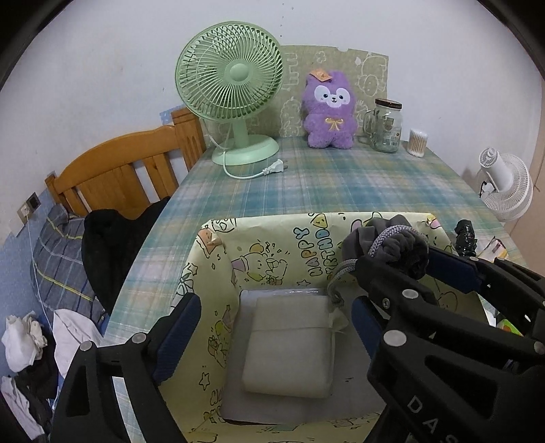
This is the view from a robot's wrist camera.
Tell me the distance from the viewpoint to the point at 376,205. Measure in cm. 31.1 cm or so.
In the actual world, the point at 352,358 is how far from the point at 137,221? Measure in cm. Straight line: 84.6 cm.
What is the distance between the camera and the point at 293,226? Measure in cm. 15.2 cm from the camera.
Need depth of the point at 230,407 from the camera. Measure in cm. I'd estimate 12.8 cm.
